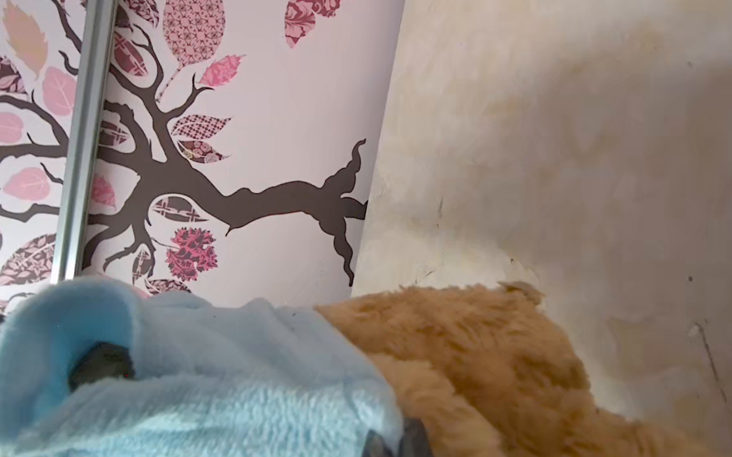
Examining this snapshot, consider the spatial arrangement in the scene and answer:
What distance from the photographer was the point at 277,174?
2.524 ft

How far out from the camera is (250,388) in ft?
0.321

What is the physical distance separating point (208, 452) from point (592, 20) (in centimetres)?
30.6

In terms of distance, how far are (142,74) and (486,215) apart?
0.594 meters

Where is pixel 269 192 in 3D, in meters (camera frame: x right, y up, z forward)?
(-0.164, 0.063, 0.771)

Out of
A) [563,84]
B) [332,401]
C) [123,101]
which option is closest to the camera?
[332,401]

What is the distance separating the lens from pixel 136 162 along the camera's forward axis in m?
0.714

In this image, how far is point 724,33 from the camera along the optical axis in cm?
18.7

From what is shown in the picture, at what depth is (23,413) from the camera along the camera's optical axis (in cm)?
10.2

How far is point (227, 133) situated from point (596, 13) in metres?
0.605

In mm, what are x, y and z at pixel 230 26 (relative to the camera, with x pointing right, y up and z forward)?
(-218, 311, 711)

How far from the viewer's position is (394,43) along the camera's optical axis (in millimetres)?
774

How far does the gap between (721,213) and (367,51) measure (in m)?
0.671

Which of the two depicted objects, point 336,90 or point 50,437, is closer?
point 50,437

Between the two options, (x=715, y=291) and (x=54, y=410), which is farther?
(x=715, y=291)

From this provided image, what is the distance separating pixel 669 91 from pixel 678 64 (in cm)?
1.3

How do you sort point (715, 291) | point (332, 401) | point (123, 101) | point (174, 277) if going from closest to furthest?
point (332, 401) < point (715, 291) < point (123, 101) < point (174, 277)

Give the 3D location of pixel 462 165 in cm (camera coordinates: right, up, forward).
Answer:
(9.6, 6.0, 42.6)

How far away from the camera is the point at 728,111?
18.2 cm

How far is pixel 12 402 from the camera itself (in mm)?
101

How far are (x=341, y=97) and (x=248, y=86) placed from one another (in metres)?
0.157

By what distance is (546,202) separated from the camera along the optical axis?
0.296m

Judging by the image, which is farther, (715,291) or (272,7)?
(272,7)
